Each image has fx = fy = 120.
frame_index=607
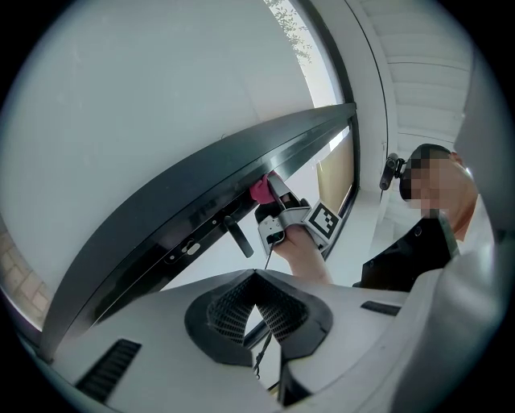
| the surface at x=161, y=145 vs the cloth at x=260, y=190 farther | cloth at x=260, y=190 |
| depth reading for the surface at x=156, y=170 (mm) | 170 |
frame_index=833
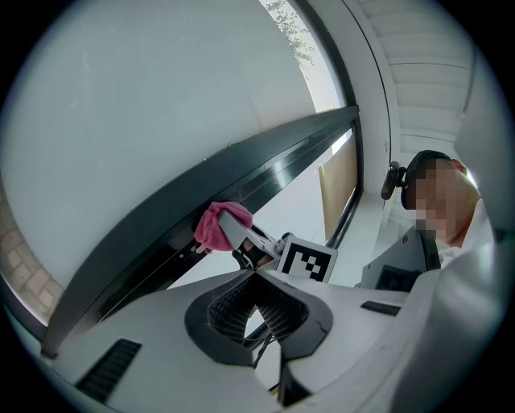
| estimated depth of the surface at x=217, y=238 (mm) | 196 |
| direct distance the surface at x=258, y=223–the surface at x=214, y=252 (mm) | 144 |
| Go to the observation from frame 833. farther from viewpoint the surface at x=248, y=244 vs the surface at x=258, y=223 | surface at x=258, y=223 |
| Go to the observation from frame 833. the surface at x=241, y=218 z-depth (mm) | 208 |
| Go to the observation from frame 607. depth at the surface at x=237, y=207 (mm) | 257 |
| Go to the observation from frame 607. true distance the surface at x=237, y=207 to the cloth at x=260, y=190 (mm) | 60 |
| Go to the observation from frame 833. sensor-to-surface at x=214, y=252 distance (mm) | 282 |
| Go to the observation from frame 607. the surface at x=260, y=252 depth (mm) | 370 |
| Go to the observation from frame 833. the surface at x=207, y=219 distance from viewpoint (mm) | 197 |
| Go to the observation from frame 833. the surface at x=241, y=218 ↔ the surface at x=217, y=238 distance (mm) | 53 |
